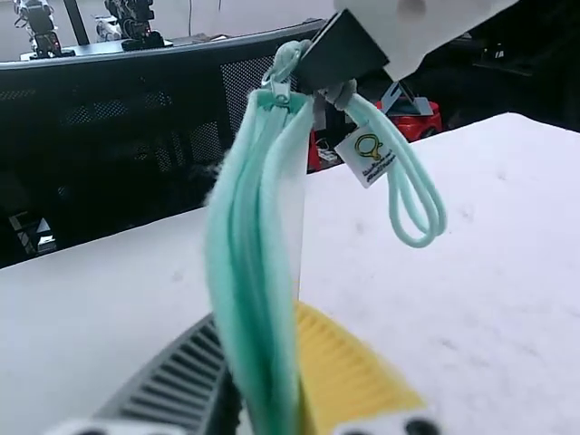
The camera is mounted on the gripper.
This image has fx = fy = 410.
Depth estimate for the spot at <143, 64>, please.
479 mm
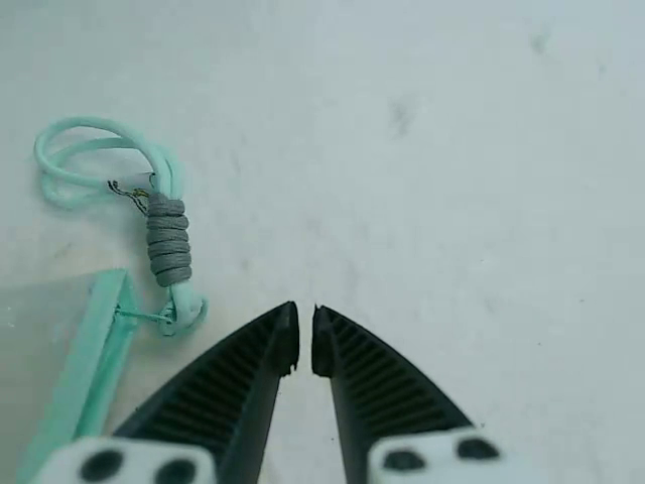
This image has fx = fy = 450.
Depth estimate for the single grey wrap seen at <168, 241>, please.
199 mm
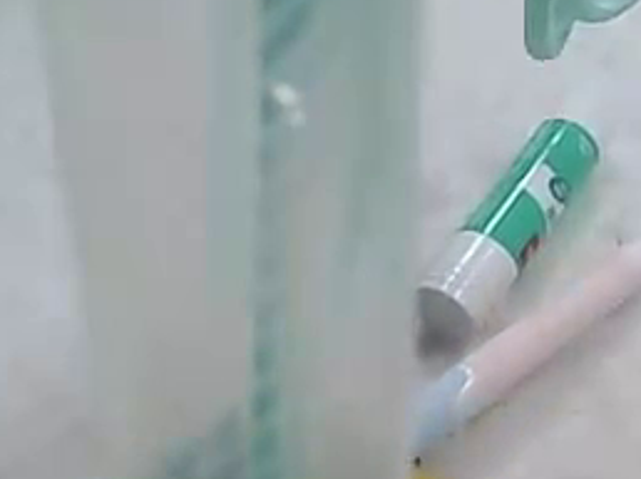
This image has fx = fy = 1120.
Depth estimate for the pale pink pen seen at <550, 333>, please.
283 mm
